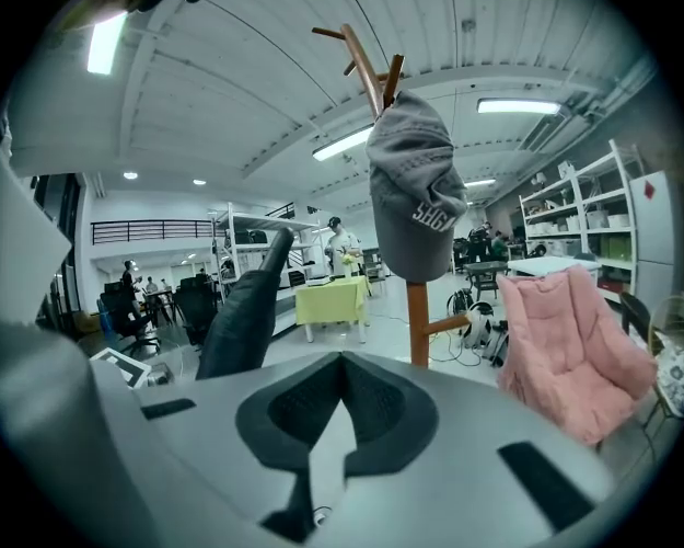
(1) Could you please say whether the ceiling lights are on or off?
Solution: They are on.
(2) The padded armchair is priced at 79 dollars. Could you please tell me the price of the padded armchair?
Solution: 79 dollars.
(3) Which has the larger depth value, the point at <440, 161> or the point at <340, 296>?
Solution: the point at <340, 296>
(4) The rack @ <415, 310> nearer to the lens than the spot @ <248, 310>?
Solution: no
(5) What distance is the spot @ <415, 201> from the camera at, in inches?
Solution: 6.2 inches
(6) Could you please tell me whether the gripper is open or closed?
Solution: It looks open.
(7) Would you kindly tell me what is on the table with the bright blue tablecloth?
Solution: The cloth-covered table in view actually has a yellow-green cloth, not a bright blue one.
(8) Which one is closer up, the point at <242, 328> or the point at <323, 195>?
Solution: the point at <242, 328>
